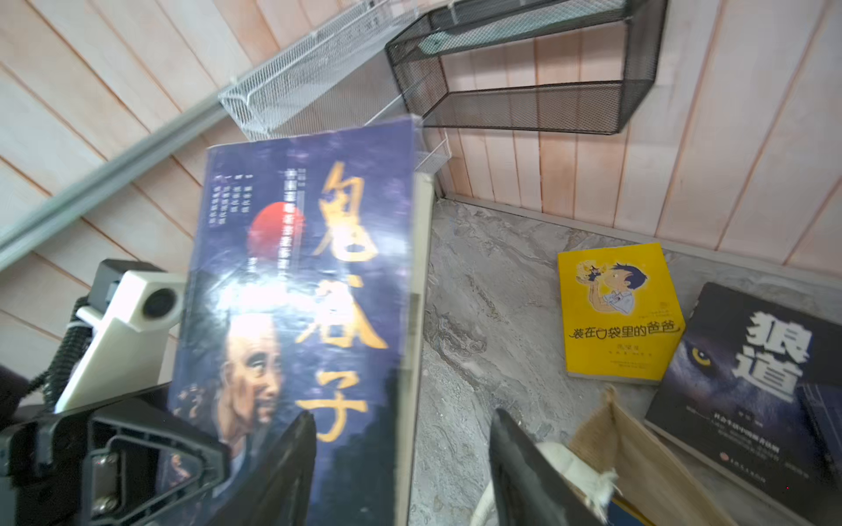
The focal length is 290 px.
Measured from the fingertips, the dark book near (726, 408) is 430 mm away.
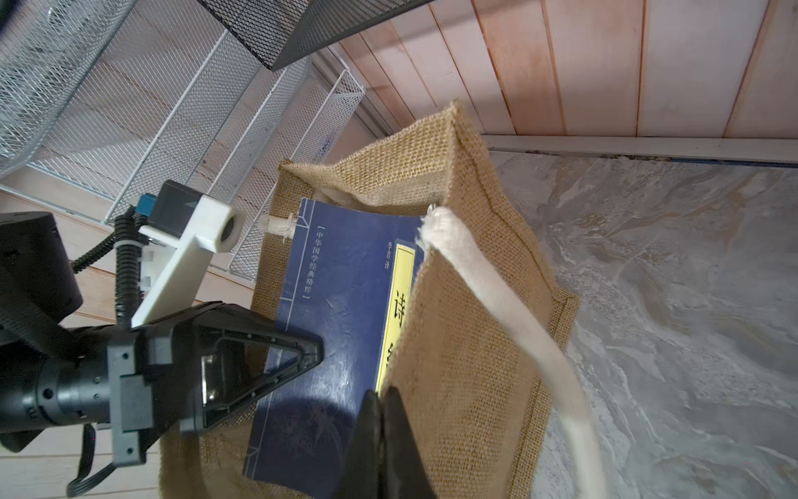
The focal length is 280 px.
Measured from the fingertips, the navy book is 95 mm away.
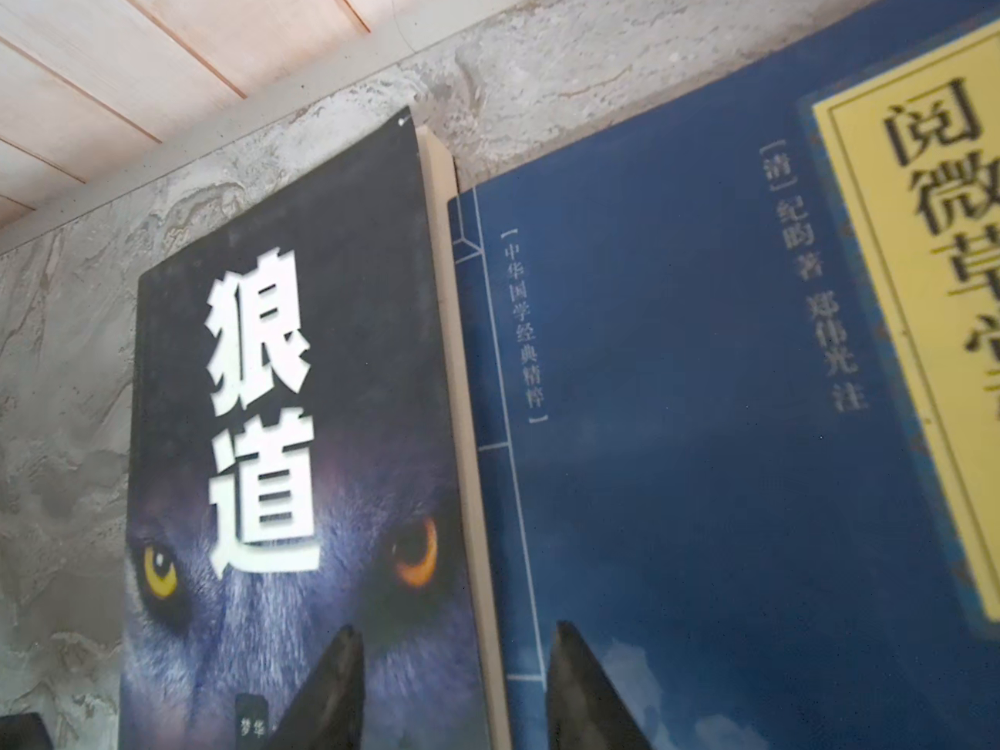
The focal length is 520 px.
Measured from the fingertips, the black wolf-cover book near (295, 509) is 78 mm away.
